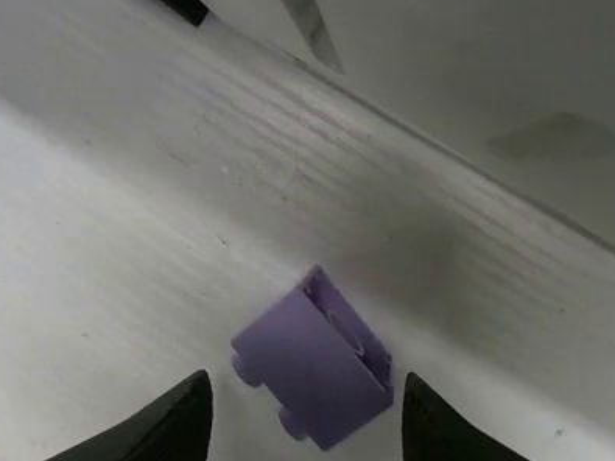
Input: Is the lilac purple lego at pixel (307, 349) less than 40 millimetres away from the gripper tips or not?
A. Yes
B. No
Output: A
